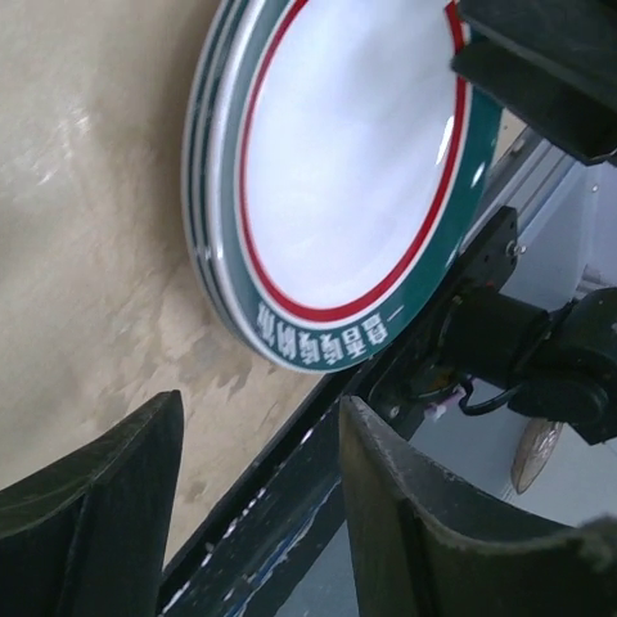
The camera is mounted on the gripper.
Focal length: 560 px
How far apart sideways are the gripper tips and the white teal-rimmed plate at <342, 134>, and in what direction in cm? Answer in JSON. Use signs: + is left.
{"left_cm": -3.2}

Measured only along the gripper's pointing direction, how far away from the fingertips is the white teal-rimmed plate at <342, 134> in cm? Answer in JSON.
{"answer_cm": 14.1}

